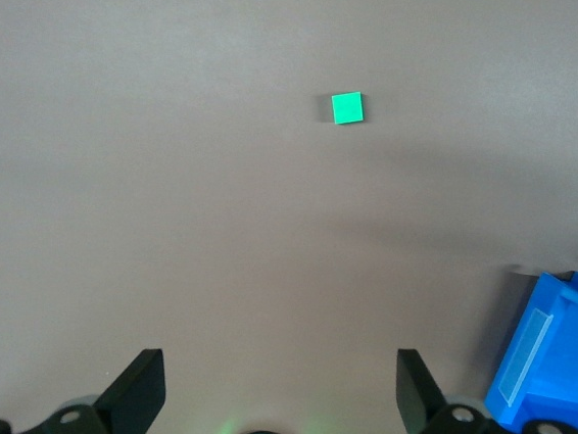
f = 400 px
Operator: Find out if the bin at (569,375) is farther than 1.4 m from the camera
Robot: No
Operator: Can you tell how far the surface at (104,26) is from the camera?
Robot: 0.529 m
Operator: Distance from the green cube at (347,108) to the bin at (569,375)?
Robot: 0.547 m
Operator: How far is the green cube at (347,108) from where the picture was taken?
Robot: 0.498 m
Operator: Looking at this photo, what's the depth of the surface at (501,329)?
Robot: 0.592 m
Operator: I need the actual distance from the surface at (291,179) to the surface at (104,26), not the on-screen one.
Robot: 0.315 m
